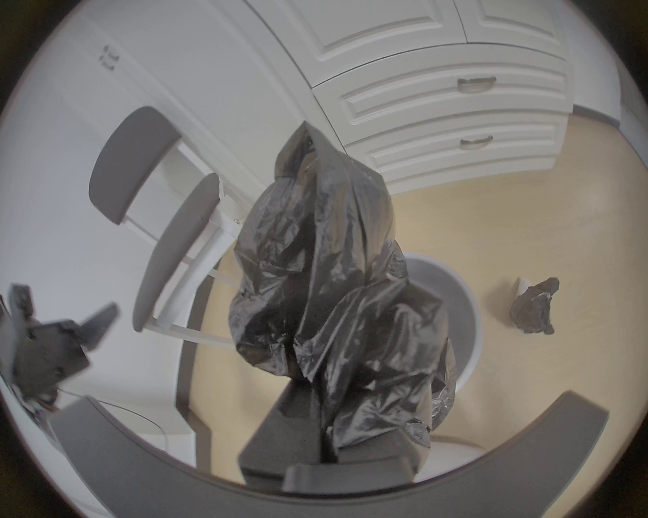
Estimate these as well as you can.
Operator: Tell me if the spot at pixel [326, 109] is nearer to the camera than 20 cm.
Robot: Nope.
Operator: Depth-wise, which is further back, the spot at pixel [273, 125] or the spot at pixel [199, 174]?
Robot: The spot at pixel [199, 174].
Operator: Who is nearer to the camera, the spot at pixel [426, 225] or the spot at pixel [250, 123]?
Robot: The spot at pixel [250, 123].
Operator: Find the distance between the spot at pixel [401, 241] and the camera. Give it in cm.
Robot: Approx. 52.4 cm.
